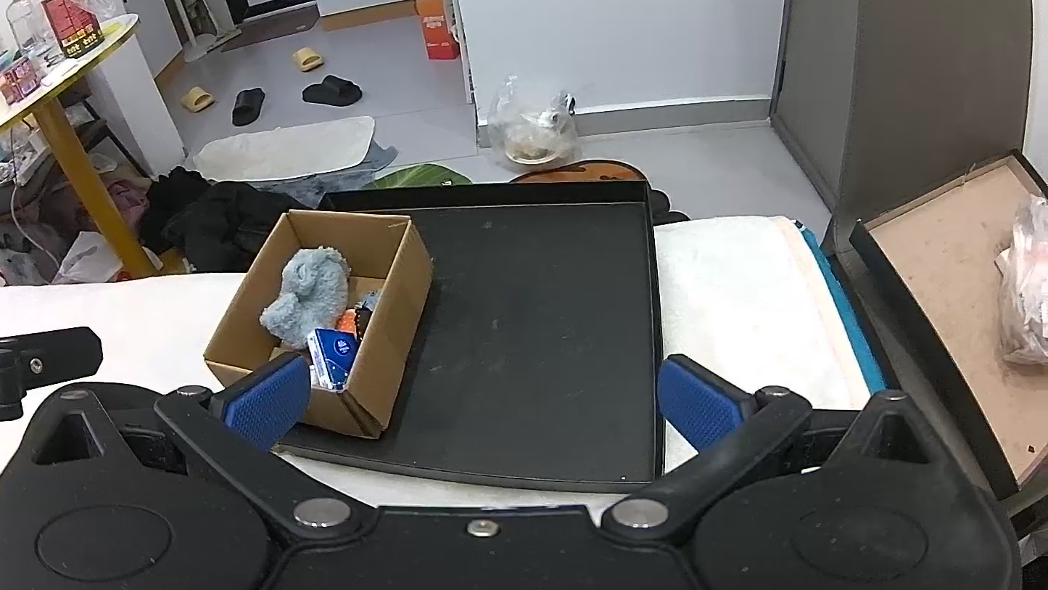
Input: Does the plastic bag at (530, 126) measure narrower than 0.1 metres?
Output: no
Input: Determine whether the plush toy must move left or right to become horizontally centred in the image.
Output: right
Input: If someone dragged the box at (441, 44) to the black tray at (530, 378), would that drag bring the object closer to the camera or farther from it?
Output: closer
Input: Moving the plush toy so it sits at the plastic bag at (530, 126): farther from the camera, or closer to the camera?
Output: farther
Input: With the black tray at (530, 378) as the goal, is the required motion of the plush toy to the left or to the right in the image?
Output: right
